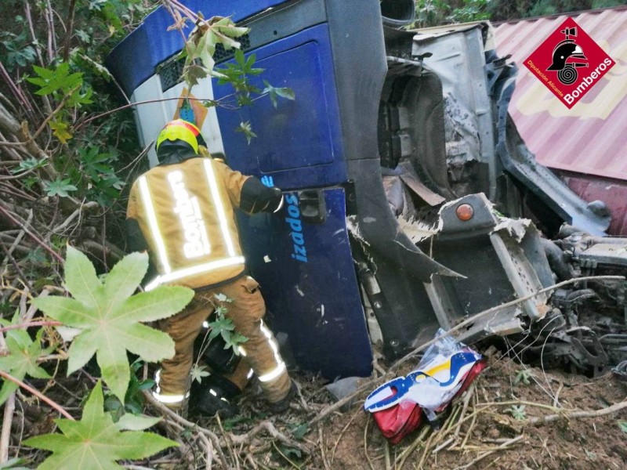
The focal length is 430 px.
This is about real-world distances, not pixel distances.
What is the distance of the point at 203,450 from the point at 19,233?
4.11 ft

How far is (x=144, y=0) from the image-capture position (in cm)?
328

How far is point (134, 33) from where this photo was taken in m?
2.63

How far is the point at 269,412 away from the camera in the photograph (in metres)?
2.25

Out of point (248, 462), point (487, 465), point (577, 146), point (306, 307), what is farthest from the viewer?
point (577, 146)

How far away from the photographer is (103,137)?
2.95 meters

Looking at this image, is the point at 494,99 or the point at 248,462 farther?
the point at 494,99

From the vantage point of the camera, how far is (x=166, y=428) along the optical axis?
1.68m

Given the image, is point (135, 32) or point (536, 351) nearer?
point (536, 351)

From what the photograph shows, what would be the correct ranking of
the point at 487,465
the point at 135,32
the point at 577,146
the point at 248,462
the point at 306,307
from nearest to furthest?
the point at 487,465
the point at 248,462
the point at 306,307
the point at 135,32
the point at 577,146

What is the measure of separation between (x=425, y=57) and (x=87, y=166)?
2.05 metres

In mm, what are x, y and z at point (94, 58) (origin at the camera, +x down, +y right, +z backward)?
(-1256, -1557, -3070)

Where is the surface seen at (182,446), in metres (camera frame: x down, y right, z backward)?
(0.81, -0.50, -1.65)

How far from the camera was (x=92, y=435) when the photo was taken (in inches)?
32.8

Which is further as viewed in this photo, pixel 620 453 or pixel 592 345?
pixel 592 345

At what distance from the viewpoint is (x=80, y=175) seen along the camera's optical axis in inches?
85.4

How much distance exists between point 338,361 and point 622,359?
52.2 inches

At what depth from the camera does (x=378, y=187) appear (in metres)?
1.87

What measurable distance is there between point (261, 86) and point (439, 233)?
1.07 meters

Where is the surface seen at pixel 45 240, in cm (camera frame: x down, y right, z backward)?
(2, -125, -202)

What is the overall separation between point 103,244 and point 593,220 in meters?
3.02

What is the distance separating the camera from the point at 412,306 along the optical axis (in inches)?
83.2

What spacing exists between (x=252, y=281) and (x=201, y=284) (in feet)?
0.85
